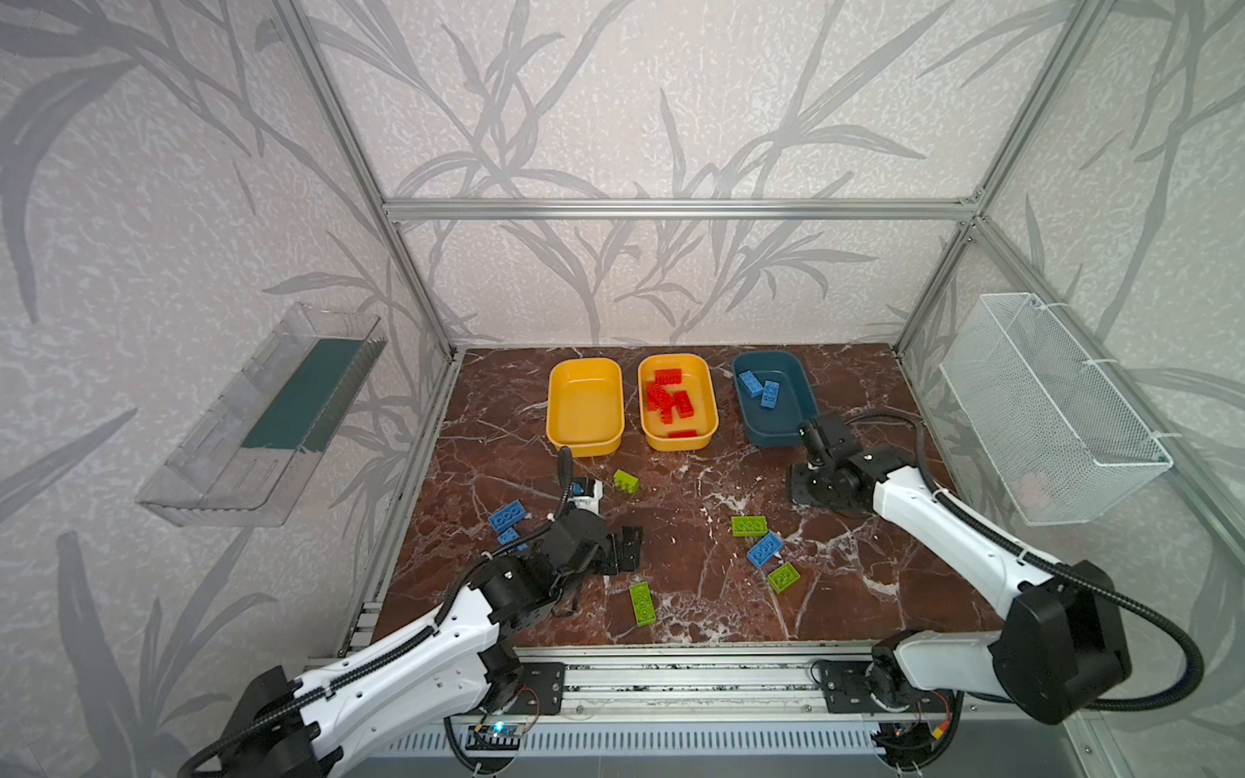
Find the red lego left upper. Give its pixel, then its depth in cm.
(682, 400), 109.9 cm
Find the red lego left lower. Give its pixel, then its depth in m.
(670, 376), 1.146 m
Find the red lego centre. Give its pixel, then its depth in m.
(654, 391), 1.074 m
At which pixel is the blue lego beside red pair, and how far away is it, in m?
(755, 388), 1.125 m
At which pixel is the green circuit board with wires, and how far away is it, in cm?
(480, 737), 72.7 cm
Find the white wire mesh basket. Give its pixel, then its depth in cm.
(1055, 455), 78.1 cm
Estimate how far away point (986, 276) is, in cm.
97.4
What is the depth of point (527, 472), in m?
1.006
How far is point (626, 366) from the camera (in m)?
1.195
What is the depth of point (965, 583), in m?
0.859
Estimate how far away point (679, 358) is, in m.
1.127
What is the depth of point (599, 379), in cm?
115.3
